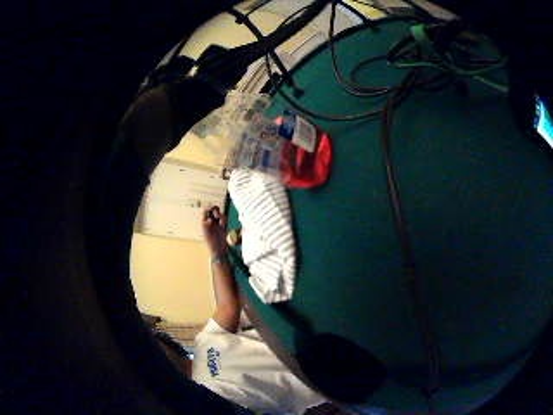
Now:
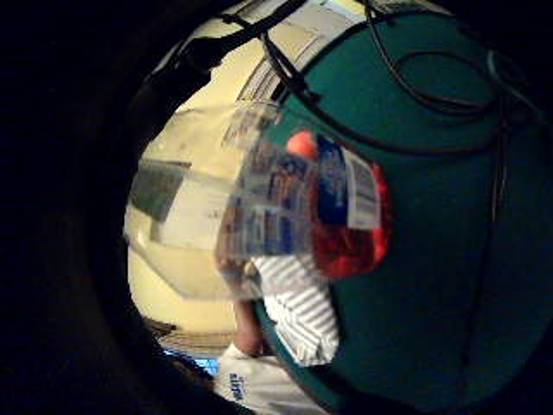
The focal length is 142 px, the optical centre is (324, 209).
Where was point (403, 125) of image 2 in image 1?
[346, 108]
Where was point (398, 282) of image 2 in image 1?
[333, 197]
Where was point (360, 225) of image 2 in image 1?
[299, 144]
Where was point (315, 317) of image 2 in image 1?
[278, 236]
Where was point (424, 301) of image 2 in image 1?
[350, 206]
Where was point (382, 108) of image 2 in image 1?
[338, 99]
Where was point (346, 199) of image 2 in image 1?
[292, 131]
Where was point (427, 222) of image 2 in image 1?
[350, 156]
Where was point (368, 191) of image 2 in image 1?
[308, 133]
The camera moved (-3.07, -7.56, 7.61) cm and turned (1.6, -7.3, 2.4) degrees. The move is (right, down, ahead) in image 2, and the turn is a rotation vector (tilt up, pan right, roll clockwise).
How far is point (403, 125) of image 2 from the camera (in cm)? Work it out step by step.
Same point in image 1: (346, 108)
Lens distortion: too large to triangulate
Depth by eye: about 11.9 cm
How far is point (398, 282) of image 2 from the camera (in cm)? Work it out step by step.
Same point in image 1: (333, 197)
Lens distortion: too large to triangulate
Depth by eye: about 10.3 cm
